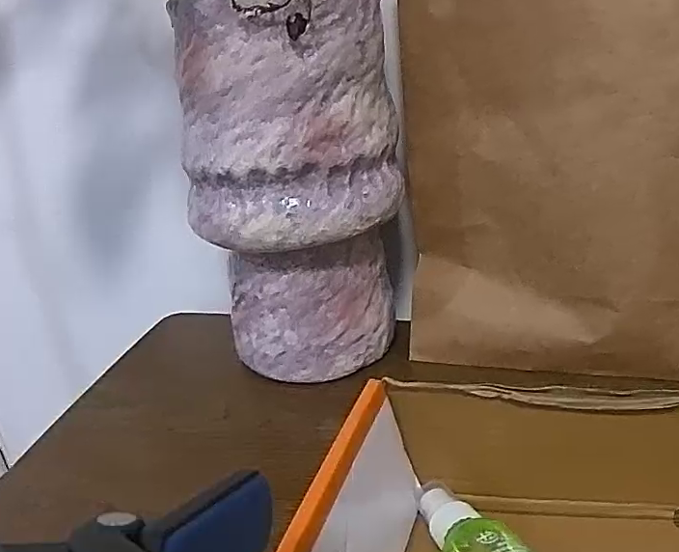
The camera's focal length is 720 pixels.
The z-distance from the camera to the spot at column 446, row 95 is 41.0 centimetres.
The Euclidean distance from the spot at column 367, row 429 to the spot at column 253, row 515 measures 15.7 centimetres.
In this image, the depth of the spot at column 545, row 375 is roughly 40.9 centimetres.
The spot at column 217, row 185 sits 39.7 centimetres from the camera.
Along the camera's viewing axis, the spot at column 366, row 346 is 44.9 centimetres out.
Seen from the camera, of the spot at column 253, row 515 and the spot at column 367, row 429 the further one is the spot at column 367, row 429.
